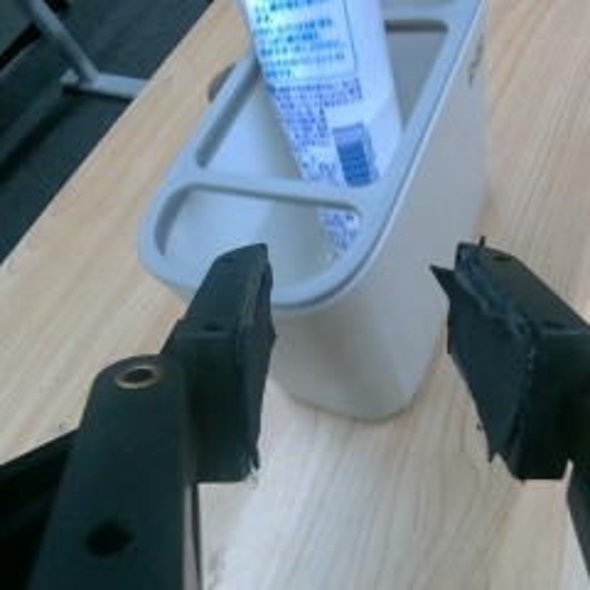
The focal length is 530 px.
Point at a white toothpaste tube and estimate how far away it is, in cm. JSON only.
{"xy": [318, 38], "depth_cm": 15.9}
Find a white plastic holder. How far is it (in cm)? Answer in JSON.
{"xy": [357, 301], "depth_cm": 14.7}
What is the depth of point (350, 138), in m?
0.181
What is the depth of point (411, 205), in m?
0.155
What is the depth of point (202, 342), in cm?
7.8
